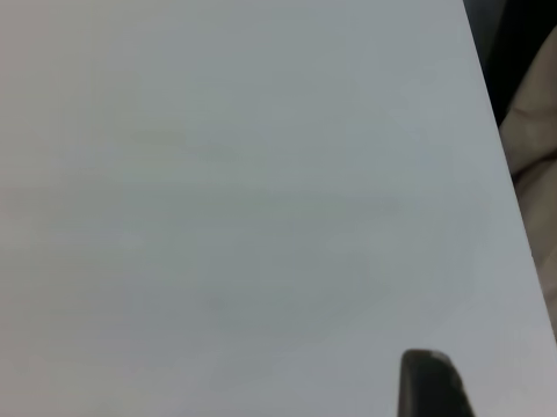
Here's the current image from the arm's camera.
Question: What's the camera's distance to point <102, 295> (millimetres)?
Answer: 491 mm

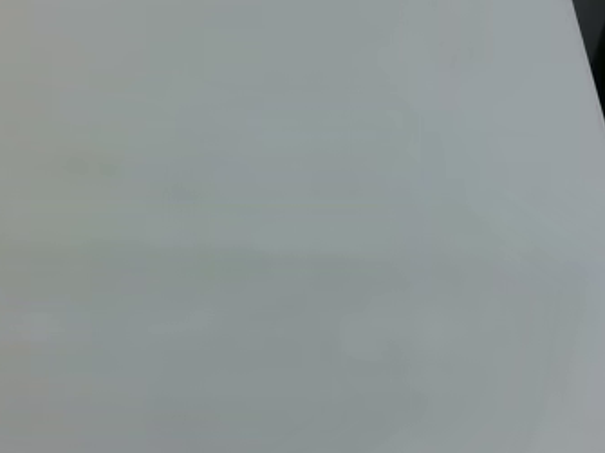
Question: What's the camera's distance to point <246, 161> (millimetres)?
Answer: 580 mm

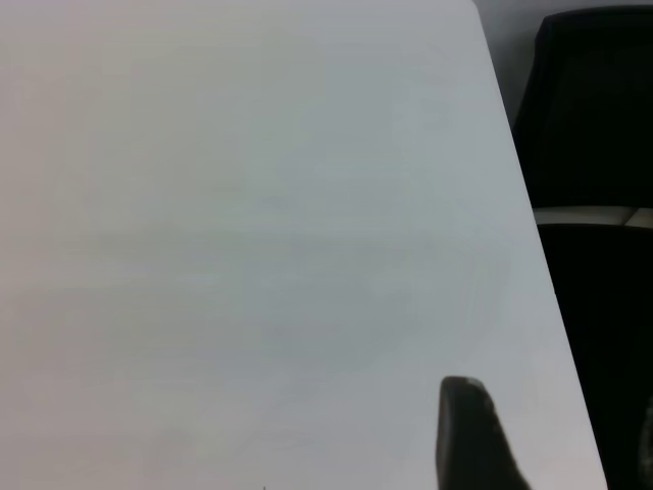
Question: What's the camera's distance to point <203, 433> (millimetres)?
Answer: 454 mm

